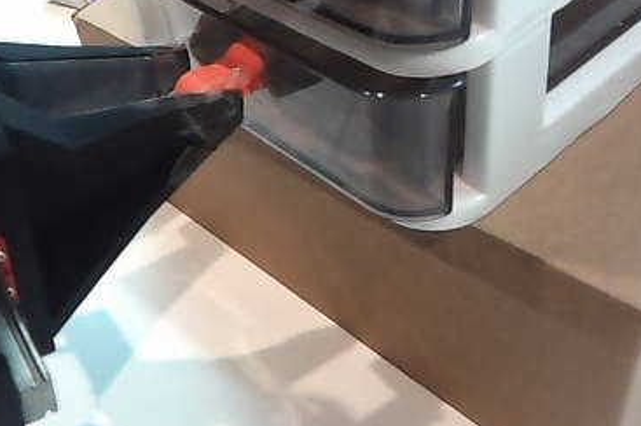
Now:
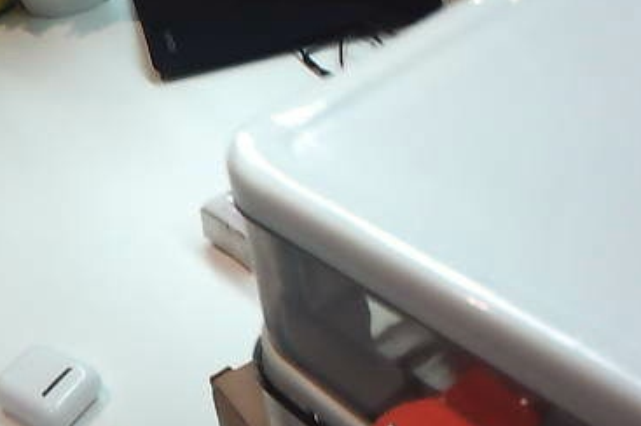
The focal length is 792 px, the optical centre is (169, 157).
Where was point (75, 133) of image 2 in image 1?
out of view
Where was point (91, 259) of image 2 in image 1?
out of view
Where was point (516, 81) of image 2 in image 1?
out of view
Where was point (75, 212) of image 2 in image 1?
out of view
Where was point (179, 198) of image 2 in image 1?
out of view
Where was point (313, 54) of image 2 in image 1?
out of view
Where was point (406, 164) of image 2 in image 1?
out of view
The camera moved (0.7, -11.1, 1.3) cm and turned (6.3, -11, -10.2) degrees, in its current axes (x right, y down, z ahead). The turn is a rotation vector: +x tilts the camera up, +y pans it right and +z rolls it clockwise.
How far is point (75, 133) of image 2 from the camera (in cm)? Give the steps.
Same point in image 1: out of view, so can't triangulate
Estimated depth ≈ 71.9 cm
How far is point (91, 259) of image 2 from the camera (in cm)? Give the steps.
Same point in image 1: out of view, so can't triangulate
Estimated depth ≈ 55.6 cm
